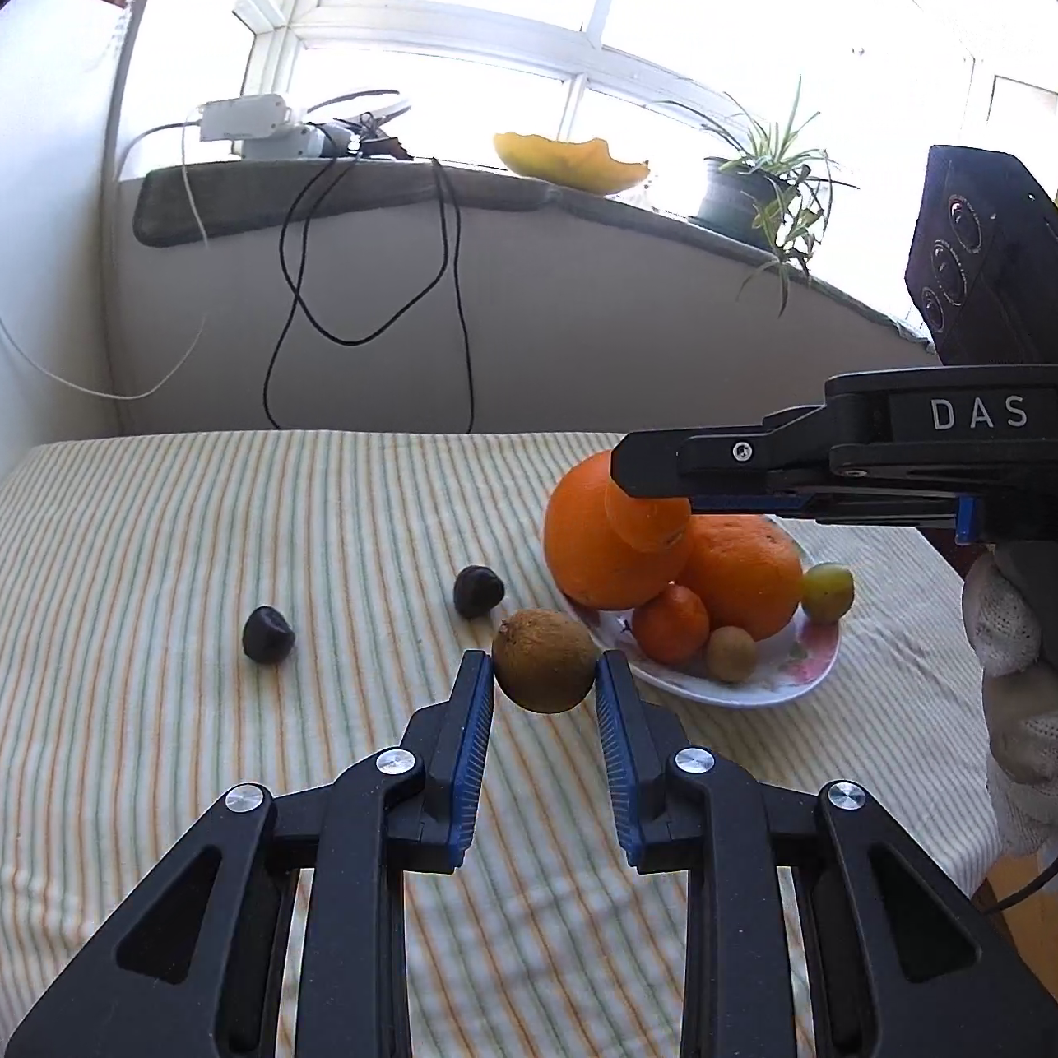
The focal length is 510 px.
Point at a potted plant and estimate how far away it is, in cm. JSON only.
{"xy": [761, 187], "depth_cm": 46.2}
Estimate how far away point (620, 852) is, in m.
0.164
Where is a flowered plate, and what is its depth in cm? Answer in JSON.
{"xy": [790, 682], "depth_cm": 21.7}
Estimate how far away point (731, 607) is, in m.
0.227
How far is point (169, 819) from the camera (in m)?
0.125
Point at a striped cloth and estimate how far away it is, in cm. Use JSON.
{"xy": [226, 524], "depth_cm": 24.5}
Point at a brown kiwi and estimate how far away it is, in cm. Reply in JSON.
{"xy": [545, 660], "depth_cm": 11.9}
